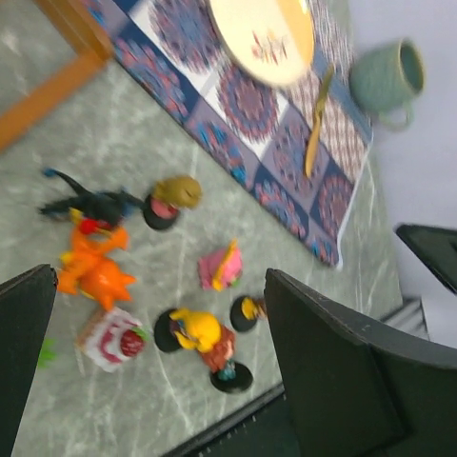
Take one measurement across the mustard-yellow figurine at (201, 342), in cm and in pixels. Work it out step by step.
Physical size ≈ 12.4 cm
Edge pixels: (161, 315), (252, 377)
Size in the image = √((252 − 161)² + (377 − 315)²) = 110 px
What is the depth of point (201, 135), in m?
0.430
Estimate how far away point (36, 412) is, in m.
0.314
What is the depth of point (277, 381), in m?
0.478
